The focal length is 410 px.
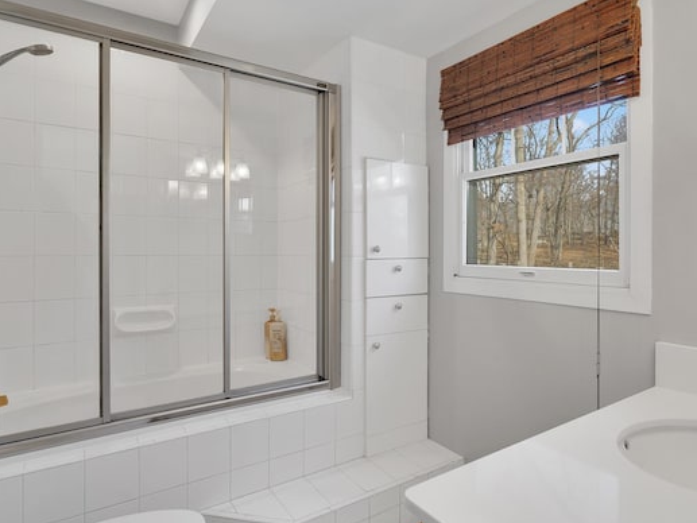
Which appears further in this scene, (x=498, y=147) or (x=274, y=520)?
(x=498, y=147)

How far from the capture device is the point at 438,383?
2215 millimetres

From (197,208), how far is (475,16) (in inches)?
69.0

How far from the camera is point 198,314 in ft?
7.94

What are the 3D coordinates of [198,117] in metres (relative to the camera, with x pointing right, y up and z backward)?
(-0.85, 0.81, -2.31)

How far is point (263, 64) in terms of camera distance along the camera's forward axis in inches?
92.5

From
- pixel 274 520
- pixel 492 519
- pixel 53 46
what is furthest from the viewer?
pixel 53 46

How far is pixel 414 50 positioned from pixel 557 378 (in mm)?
1726

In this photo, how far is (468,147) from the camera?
2115 millimetres

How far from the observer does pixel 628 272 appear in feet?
4.83

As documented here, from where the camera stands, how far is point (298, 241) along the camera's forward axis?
2.41 m

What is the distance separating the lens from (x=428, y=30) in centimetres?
197

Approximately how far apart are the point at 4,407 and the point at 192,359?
85cm

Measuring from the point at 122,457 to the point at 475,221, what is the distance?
181cm

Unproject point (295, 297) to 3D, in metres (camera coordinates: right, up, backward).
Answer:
(-0.32, -0.21, -2.46)

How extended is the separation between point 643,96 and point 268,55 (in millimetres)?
1758

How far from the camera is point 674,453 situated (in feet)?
3.29

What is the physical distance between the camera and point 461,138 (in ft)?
6.78

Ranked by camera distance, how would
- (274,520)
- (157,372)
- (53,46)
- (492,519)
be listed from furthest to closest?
(157,372), (53,46), (274,520), (492,519)

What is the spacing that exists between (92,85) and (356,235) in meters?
1.37

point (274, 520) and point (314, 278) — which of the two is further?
point (314, 278)

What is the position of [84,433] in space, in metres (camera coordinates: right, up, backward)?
(-0.97, -0.63, -1.49)

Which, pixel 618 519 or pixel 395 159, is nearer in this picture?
pixel 618 519
